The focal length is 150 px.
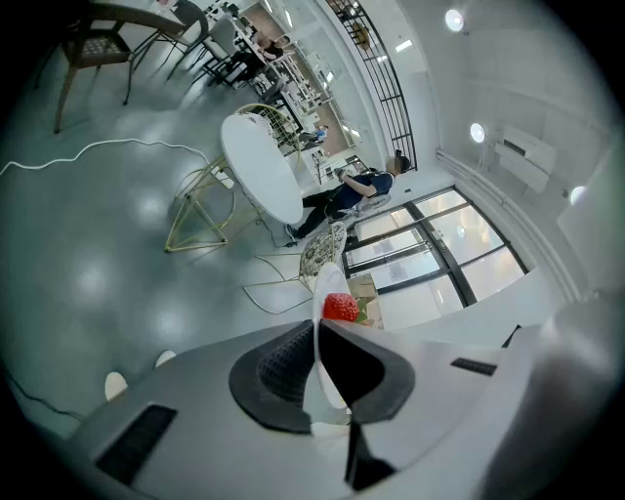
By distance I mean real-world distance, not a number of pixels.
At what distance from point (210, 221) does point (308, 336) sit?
109.1 cm

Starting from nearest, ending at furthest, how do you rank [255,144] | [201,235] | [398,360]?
[398,360] < [255,144] < [201,235]

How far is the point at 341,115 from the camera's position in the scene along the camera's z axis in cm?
463.8

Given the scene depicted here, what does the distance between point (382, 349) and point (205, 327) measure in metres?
0.937

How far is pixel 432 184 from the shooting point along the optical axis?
3.976 metres

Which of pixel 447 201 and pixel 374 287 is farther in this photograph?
pixel 447 201

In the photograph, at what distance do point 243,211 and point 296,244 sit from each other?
3.008ft

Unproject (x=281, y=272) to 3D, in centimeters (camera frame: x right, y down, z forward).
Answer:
(-34.0, 26.1, 151.3)

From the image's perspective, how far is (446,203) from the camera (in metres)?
3.616

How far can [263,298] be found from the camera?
3.772ft

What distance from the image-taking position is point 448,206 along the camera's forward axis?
3530 millimetres

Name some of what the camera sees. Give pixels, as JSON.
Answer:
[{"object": "plate", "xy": [318, 301]}]

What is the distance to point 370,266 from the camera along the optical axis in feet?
12.335

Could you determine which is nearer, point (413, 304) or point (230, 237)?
point (230, 237)

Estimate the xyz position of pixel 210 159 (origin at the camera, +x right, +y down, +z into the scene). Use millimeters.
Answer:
(-894, -763, 1009)

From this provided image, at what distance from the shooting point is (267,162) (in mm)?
527

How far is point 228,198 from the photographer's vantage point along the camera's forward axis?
1.108 m

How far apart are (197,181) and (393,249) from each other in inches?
163.88
